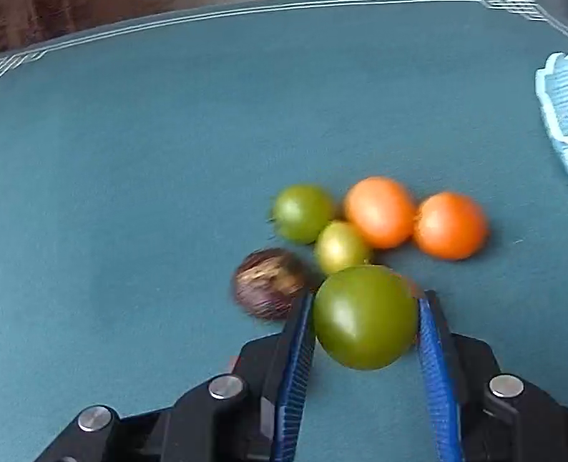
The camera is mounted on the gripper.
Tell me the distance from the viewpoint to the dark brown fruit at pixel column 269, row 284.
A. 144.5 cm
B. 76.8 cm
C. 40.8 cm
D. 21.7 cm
D
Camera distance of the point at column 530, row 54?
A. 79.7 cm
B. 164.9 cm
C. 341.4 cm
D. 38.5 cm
D
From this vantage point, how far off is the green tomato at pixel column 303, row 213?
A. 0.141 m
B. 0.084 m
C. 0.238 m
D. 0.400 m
C
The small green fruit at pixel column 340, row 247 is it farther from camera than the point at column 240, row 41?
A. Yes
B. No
B
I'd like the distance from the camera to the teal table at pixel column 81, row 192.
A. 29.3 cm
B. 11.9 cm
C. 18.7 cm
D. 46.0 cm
A
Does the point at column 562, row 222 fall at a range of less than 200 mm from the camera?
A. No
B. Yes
A
